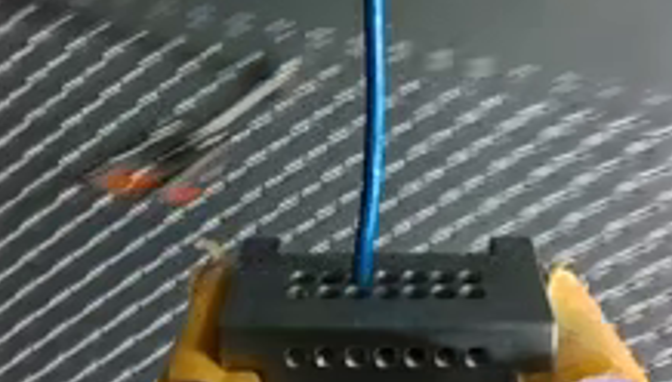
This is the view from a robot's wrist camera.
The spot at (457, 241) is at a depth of 18.2 inches.
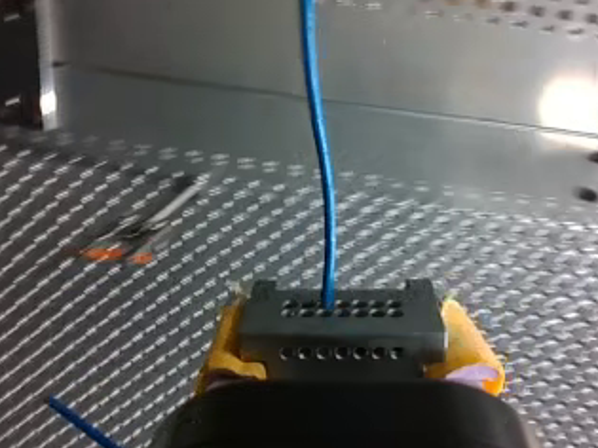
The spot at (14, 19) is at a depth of 16.9 inches.
